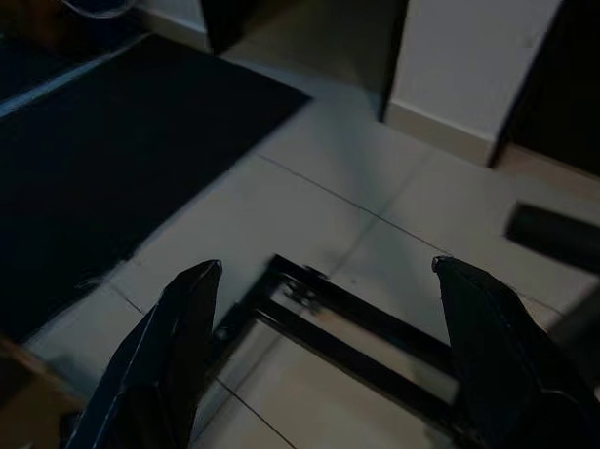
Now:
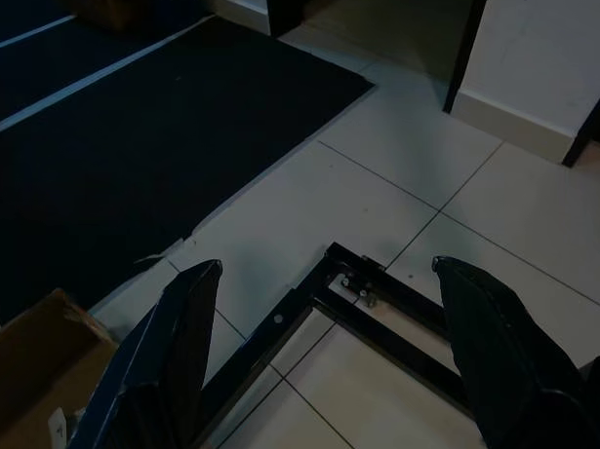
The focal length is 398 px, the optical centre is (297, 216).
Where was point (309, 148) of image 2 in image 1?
[251, 162]
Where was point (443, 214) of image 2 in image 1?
[382, 220]
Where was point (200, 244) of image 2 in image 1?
[143, 266]
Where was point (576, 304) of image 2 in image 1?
hidden
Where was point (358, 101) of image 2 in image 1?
[297, 115]
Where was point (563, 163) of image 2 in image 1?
[486, 165]
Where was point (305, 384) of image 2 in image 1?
[255, 397]
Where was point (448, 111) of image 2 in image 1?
[382, 121]
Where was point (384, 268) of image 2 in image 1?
[327, 276]
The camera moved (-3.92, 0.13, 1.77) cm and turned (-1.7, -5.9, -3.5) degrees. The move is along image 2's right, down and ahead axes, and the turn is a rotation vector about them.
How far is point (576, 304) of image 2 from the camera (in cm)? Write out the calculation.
Same point in image 1: hidden, so can't triangulate
Depth by eye ≈ 82.2 cm
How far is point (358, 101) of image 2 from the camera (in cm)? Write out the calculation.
Same point in image 1: (297, 115)
Lens distortion: small
Corrected for the turn = (297, 115) rotated by (1.7, 5.9, 3.5) degrees = (345, 103)
Disparity in x = 345 - 358 = -13 px
Pixels from centre = 345 - 297 = 48 px
Depth = (focal length * move right - pixels from centre * move ahead) / disparity = (398 * (-3.92) - 48 * 1.77) / (-13) = (-1560.16 - 84.96) / (-13) = -1645.12 / (-13) = 126.5 cm
